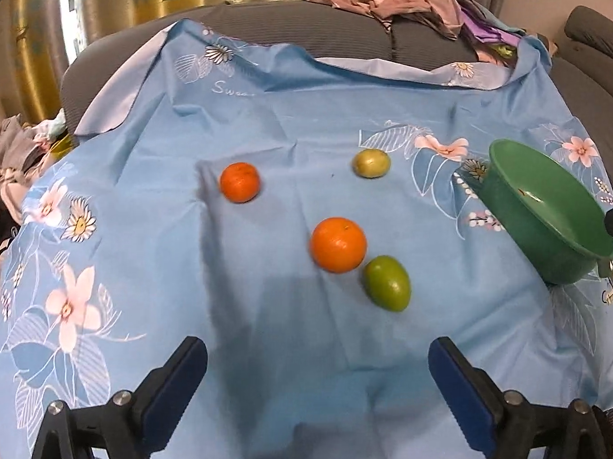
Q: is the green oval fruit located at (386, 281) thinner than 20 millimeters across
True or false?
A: False
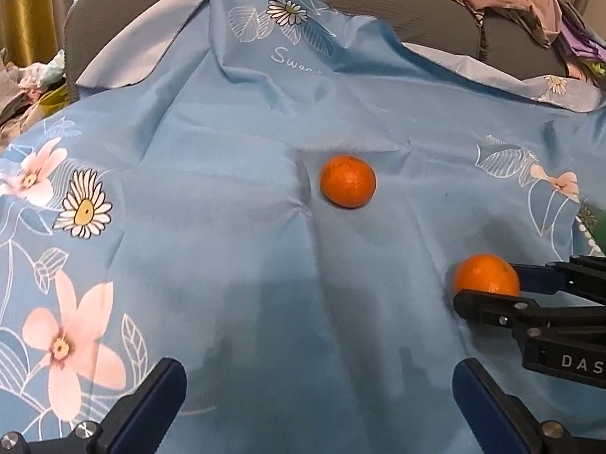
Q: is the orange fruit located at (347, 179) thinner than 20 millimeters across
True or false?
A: False
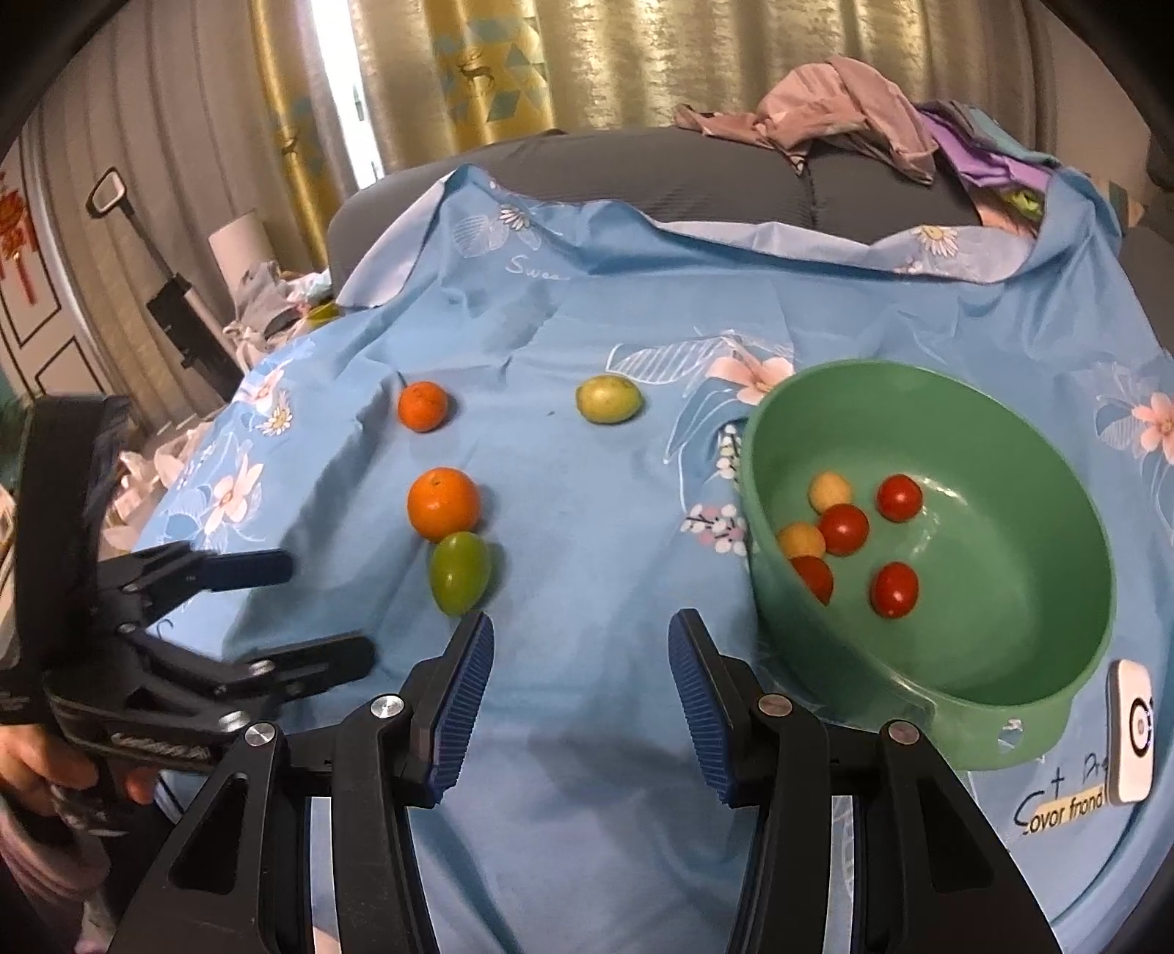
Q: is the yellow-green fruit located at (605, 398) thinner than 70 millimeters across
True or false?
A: True
